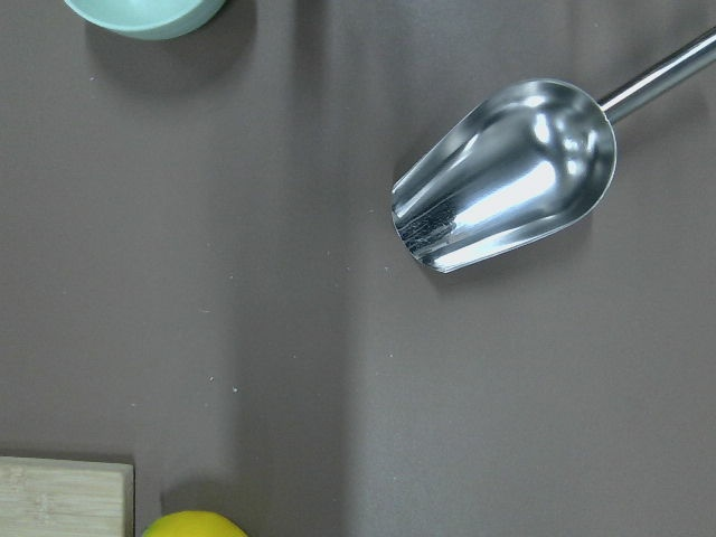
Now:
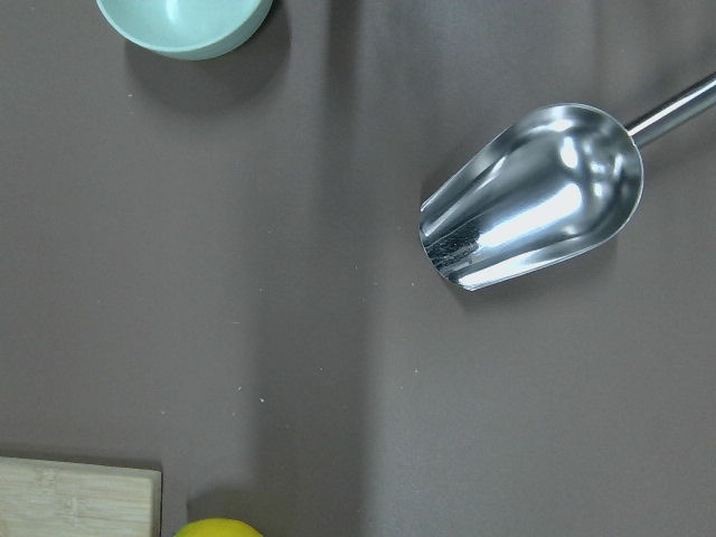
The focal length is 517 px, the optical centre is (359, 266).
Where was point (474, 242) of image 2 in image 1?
[448, 223]
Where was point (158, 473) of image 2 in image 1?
[129, 467]
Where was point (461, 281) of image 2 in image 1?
[435, 263]
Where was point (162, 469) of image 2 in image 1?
[134, 462]
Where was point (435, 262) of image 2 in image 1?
[409, 244]
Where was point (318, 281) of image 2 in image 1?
[290, 267]
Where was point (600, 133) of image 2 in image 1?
[573, 109]
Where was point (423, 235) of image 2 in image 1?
[396, 217]
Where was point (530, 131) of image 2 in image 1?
[503, 107]
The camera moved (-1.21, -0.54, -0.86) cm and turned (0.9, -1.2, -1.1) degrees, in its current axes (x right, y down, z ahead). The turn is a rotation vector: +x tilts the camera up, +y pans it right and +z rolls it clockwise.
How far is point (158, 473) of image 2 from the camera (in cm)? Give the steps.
Match in image 1: (129, 467)
Lens distortion: small
Without the rotation = (129, 467) rotated by (-0.9, 1.2, 1.1) degrees = (137, 470)
Shift in x = 137 - 158 = -21 px
Pixels from centre = 137 - 359 = -222 px
Depth = (focal length · move right - pixels from centre · move ahead) / shift = (517 · (-1.21) - (-222) · (-0.86)) / (-21) = (-625.57 - 190.92) / (-21) = -816.49 / (-21) = 38.9 cm
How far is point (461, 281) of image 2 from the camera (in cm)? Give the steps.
Match in image 1: (435, 263)
Lens distortion: small
Without the rotation = (435, 263) rotated by (-0.9, 1.2, 1.1) degrees = (446, 273)
Shift in x = 446 - 461 = -15 px
Pixels from centre = 446 - 359 = 87 px
Depth = (focal length · move right - pixels from centre · move ahead) / shift = (517 · (-1.21) - 87 · (-0.86)) / (-15) = (-625.57 - (-74.82)) / (-15) = -550.75 / (-15) = 36.7 cm
